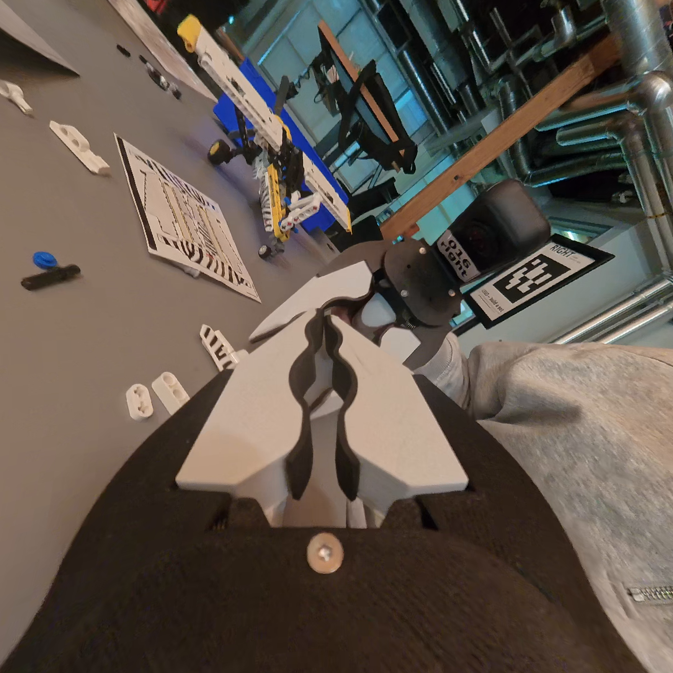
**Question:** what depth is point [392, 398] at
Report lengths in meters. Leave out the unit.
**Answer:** 0.086

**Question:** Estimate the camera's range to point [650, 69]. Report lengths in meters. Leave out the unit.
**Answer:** 2.089

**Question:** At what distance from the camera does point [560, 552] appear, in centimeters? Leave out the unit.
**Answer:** 5.4

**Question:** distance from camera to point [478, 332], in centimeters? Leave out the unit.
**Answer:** 336.6

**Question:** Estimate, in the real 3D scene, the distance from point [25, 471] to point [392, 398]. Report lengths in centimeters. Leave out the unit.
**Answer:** 11.1

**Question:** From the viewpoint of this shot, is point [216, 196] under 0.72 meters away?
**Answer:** yes

